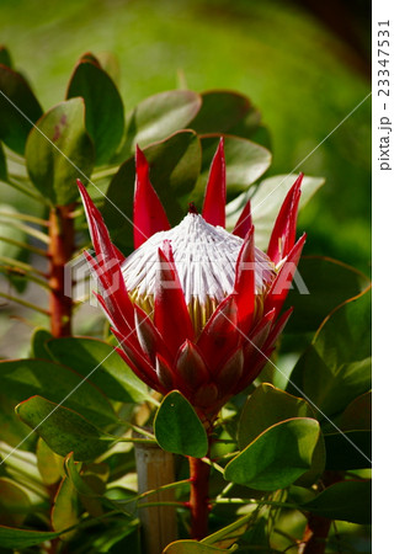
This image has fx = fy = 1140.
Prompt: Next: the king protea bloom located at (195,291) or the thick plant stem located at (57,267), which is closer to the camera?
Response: The king protea bloom

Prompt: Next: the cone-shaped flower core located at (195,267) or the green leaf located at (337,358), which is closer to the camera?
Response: The cone-shaped flower core

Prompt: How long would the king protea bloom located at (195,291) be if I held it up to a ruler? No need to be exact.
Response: 14 cm

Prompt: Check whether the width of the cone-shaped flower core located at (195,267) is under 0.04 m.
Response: Nope

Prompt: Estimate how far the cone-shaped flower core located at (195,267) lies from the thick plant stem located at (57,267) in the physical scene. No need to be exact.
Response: 23 cm

